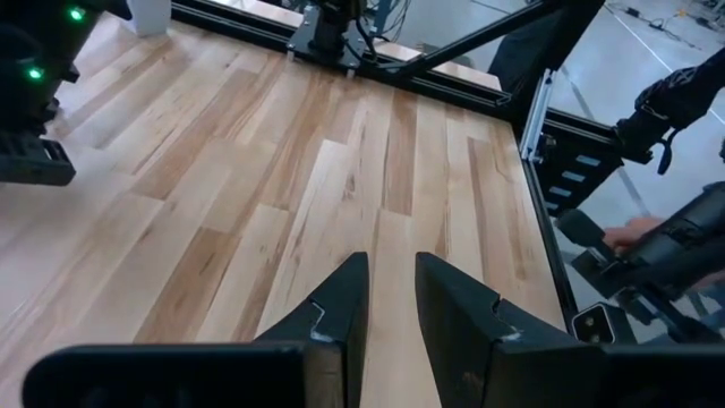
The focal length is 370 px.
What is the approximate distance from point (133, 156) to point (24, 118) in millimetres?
112

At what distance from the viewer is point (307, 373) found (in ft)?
0.11

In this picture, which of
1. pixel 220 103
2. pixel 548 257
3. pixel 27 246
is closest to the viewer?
pixel 27 246

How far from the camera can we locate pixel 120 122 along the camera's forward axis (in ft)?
1.42

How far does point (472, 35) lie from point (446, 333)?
0.60 meters

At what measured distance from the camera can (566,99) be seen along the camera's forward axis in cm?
264.8

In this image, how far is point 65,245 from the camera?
1.048 feet

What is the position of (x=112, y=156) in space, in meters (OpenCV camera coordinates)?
(-0.275, -0.055, 0.397)

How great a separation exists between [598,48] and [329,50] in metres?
4.08

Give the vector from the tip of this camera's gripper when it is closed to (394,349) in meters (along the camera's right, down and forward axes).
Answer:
(0.017, 0.111, 0.225)

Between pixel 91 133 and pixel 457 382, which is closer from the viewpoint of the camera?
pixel 457 382

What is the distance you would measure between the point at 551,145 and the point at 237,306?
625 mm

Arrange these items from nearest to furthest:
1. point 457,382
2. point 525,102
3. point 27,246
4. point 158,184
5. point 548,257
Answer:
point 457,382, point 27,246, point 158,184, point 548,257, point 525,102

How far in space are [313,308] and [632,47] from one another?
17.147 ft

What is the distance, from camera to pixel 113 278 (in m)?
0.31

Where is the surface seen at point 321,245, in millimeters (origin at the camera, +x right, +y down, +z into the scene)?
(-46, 41, 390)

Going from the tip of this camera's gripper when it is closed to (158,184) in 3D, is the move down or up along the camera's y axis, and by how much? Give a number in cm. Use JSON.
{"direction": "up", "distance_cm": 4.3}

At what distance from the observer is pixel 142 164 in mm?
400

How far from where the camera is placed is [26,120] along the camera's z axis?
298 mm

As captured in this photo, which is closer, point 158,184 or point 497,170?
point 158,184

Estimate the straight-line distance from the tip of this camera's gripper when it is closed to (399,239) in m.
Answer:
0.32

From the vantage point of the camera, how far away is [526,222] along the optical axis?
502 mm

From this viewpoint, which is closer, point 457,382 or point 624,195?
point 457,382

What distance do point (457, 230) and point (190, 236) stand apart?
30.2 centimetres

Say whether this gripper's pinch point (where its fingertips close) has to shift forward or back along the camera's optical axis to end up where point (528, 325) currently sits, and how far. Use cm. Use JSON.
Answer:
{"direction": "back", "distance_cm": 4.6}

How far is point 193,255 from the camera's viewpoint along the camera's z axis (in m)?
0.34

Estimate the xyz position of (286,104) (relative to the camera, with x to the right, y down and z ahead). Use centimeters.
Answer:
(-11.6, -15.1, 54.1)
